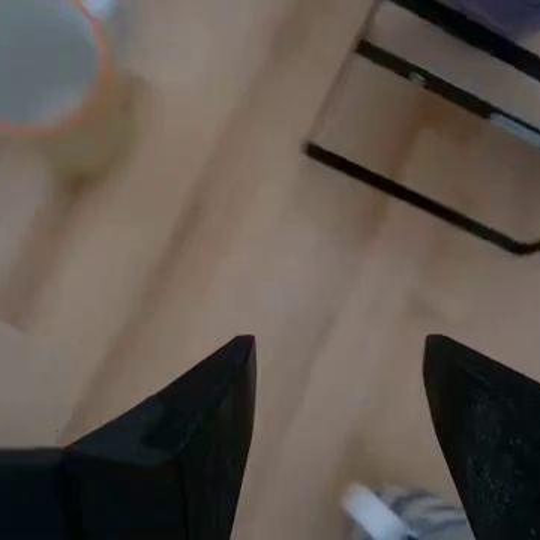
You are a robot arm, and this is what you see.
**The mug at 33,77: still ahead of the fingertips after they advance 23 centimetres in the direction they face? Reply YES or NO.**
NO

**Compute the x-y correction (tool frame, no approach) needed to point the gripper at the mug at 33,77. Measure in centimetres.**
Left: 15.6 centimetres, then up: 6.7 centimetres

